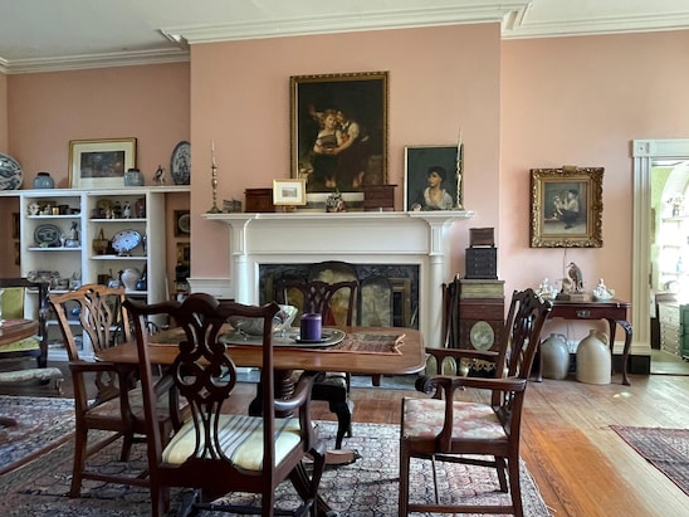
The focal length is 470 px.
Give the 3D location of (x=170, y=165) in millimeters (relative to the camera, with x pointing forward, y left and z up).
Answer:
(4803, 1790, 957)

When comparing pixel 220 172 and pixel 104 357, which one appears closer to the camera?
pixel 104 357

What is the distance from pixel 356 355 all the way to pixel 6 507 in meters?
1.71

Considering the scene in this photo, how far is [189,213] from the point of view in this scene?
480 cm

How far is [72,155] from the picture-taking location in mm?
4949

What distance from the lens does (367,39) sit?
416 centimetres

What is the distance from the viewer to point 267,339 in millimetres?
1402

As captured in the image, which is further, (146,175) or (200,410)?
(146,175)

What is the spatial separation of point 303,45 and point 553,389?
144 inches

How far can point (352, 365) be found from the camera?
174 centimetres

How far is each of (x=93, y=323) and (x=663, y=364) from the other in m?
5.08

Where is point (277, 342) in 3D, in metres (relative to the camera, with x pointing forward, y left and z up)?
(2.03, 0.29, -0.37)

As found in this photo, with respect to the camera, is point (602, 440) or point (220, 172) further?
point (220, 172)

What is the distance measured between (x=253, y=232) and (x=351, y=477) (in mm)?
2458

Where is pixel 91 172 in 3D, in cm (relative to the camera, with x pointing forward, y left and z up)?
(493, 267, 90)

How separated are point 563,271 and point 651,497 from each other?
2442 mm

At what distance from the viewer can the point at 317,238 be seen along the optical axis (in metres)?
4.14

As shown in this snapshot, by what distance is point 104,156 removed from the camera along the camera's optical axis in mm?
4911

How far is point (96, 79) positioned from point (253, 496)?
4.65 m

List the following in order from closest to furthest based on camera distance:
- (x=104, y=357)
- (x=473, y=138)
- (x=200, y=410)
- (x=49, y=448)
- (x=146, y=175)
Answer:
(x=200, y=410)
(x=104, y=357)
(x=49, y=448)
(x=473, y=138)
(x=146, y=175)

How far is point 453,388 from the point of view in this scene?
68.7 inches

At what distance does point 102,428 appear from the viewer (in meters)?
2.06

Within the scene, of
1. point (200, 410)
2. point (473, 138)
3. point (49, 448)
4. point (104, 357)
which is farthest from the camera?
point (473, 138)
